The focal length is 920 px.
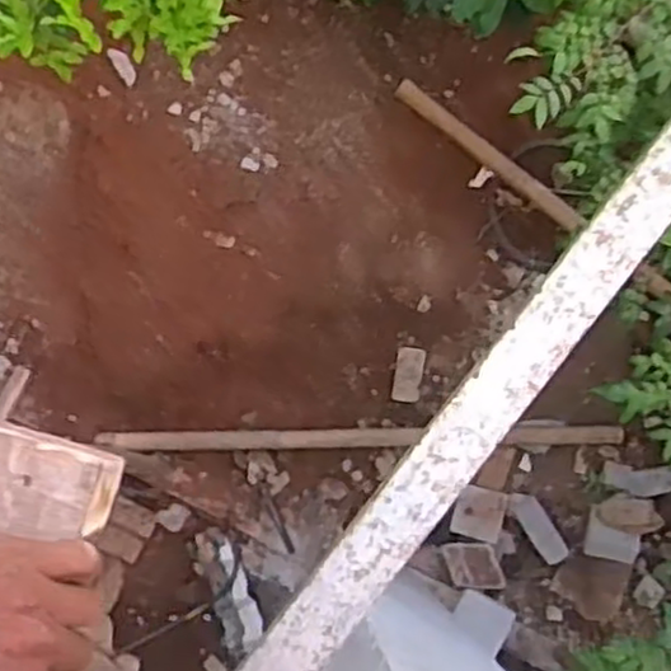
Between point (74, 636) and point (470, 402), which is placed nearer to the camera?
point (74, 636)

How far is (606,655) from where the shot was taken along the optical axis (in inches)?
72.81

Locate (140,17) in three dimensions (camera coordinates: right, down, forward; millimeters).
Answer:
(-396, -649, 1977)

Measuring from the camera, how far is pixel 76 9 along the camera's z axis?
1.820 m

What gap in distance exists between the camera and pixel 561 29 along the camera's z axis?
5.210 ft

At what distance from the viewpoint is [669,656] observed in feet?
5.765

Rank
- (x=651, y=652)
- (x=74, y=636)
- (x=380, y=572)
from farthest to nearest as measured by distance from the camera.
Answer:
(x=651, y=652) > (x=380, y=572) > (x=74, y=636)

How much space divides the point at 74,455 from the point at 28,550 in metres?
0.045

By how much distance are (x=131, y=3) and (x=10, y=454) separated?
1718 mm

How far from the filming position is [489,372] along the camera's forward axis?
19.57 inches

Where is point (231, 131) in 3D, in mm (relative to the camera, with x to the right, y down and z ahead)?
(-306, -607, 2842)

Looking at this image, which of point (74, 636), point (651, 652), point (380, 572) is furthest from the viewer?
point (651, 652)

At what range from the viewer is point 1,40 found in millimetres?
1955

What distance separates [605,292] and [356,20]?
7.344 feet

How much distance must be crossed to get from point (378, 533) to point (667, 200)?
0.796 feet

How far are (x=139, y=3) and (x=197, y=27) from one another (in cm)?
12.2

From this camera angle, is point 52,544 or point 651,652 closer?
point 52,544

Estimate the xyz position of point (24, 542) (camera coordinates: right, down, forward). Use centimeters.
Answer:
(-13.4, 9.0, 40.6)

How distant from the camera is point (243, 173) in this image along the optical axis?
2.910m

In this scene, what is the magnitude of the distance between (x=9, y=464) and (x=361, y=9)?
2.245 metres

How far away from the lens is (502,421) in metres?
0.491

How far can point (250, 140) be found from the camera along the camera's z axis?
286.7cm
